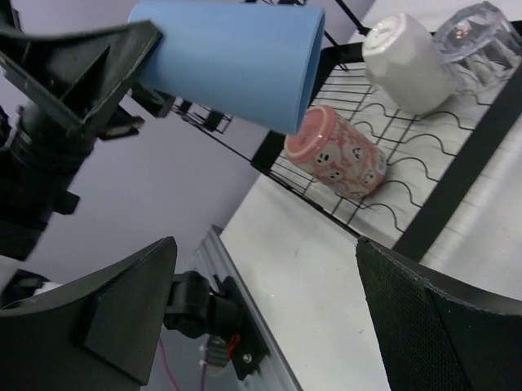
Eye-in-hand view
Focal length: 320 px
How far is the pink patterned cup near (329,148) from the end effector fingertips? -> 25.8 centimetres
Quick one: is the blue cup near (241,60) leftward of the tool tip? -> Yes
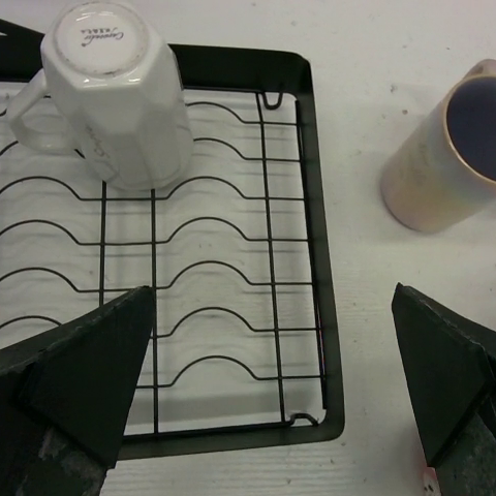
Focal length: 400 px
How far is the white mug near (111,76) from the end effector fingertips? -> 15.8 centimetres
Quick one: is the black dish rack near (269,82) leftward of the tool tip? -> Yes
